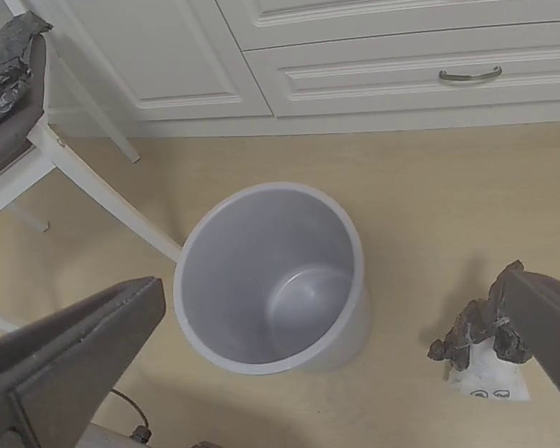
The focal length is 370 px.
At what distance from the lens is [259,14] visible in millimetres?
530

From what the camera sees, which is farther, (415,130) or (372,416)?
(415,130)

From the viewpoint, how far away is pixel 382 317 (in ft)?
1.951

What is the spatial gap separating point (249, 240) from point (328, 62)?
32.7 cm

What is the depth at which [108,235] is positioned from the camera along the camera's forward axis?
0.881 m

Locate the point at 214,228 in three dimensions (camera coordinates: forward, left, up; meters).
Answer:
(0.502, 0.085, -0.007)

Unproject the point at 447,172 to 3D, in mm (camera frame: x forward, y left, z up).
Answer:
(656, -315, 85)

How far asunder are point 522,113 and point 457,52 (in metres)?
0.216

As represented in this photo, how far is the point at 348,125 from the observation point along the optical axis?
74.5 centimetres

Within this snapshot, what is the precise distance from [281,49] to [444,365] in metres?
0.569

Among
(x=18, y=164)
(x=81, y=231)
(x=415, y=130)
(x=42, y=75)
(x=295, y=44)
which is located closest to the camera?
(x=18, y=164)

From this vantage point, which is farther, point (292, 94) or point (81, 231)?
point (81, 231)

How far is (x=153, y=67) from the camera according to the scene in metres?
0.711

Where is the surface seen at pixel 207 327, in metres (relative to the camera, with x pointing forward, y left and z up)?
(0.477, 0.089, -0.130)

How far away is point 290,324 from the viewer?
643 millimetres

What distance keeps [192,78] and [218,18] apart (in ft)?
0.599

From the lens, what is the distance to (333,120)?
0.741 meters

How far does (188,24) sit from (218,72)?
11.9 centimetres

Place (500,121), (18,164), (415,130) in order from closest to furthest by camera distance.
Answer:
1. (18,164)
2. (500,121)
3. (415,130)

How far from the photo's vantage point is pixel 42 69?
0.500 metres

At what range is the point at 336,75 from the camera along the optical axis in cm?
61.9

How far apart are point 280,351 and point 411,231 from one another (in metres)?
0.296

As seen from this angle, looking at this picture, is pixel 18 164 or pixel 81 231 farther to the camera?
pixel 81 231
